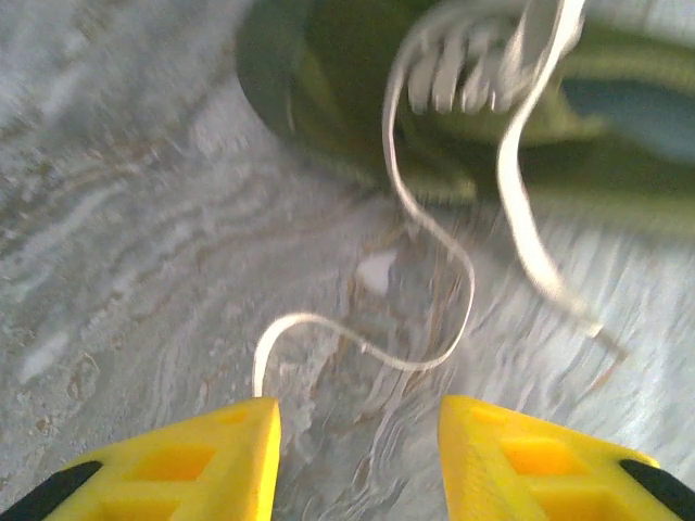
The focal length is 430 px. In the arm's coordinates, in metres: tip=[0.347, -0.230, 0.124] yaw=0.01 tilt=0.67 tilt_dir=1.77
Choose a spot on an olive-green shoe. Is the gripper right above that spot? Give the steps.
Olive-green shoe: at (315, 59)
Where the gripper would land: (393, 384)
Error right in the image ≈ -0.031 m
Error up in the image ≈ 0.147 m
Image right, in the arm's axes = (cos(yaw), sin(yaw)) = (cos(0.01), sin(0.01)) = (1.000, 0.010)
Image up, in the arm's axes = (-sin(yaw), cos(yaw)) = (-0.010, 1.000)
Move = error right · image right + error up · image up = -0.031 · (1.000, 0.010) + 0.147 · (-0.010, 1.000) = (-0.032, 0.147) m
Goal = tip + move = (0.347, -0.230) + (-0.032, 0.147) = (0.315, -0.083) m
Length of the move = √((-0.032)² + 0.147²) = 0.150 m
Lined up (within 0.02 m)? 0.150 ≥ 0.02, so no
